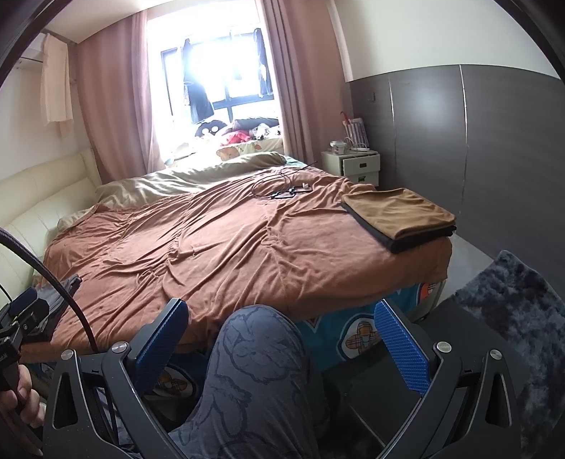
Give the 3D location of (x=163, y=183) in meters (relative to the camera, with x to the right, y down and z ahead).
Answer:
(-0.690, -0.271, 1.181)

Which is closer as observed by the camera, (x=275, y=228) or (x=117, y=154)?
(x=275, y=228)

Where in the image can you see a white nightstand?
[356, 164]

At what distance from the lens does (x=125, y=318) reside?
1.244 feet

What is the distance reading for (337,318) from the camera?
1.574ft

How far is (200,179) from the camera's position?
128.8cm

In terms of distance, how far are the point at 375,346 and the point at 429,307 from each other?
0.273 metres

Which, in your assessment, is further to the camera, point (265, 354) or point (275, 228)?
point (275, 228)

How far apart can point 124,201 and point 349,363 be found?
1289 mm

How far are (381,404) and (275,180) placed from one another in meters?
0.959

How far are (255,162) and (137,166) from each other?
2.946 ft

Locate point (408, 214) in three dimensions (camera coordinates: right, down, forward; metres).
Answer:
(0.334, -0.043, 0.542)

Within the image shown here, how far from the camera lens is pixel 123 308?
16.17 inches

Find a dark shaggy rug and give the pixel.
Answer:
[517,318]

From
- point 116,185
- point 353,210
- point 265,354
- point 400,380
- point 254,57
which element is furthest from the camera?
point 254,57

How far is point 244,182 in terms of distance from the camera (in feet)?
3.638

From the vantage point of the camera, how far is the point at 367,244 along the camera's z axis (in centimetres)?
51.4

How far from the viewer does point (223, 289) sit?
0.439 m

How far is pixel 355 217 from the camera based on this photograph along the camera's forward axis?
619 millimetres
